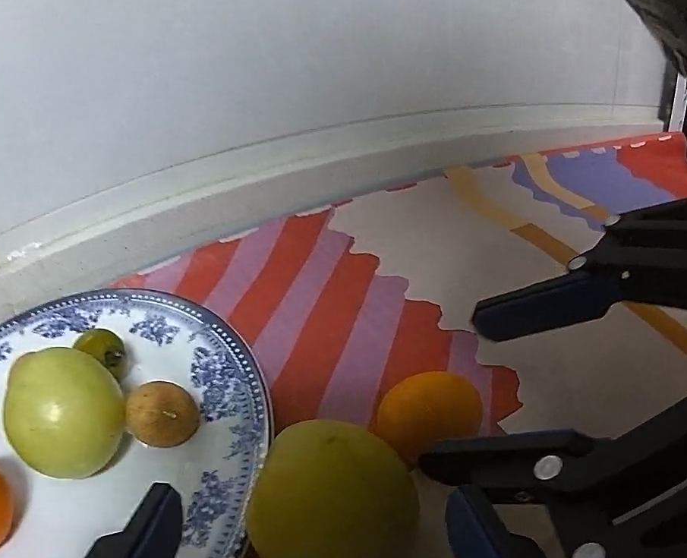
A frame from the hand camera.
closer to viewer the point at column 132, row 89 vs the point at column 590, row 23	the point at column 132, row 89
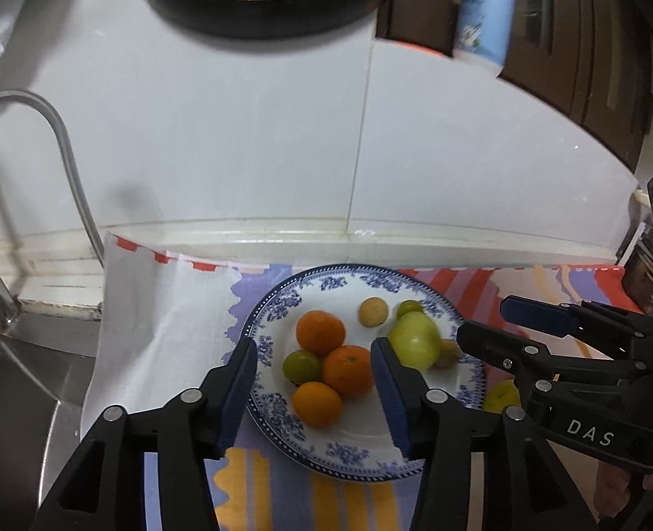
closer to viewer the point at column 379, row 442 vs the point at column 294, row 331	the point at column 379, row 442
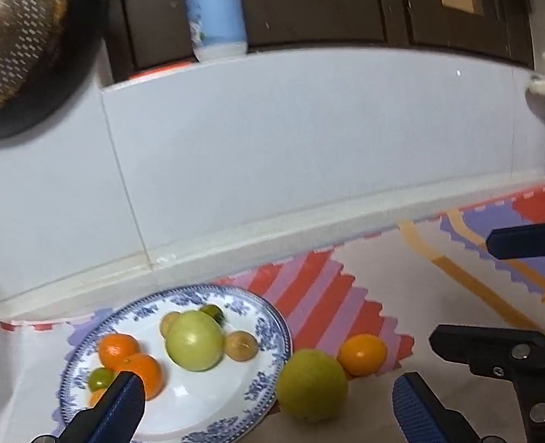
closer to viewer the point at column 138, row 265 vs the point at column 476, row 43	the point at column 138, row 265
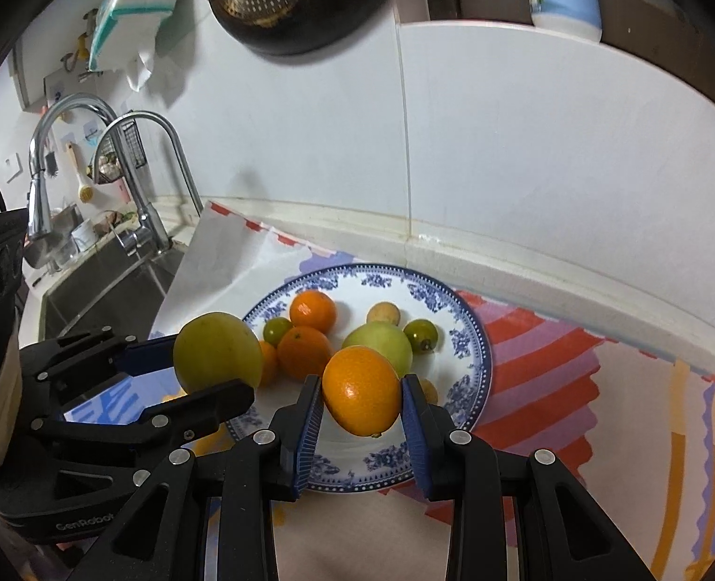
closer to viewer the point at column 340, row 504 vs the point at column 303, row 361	the point at column 340, row 504
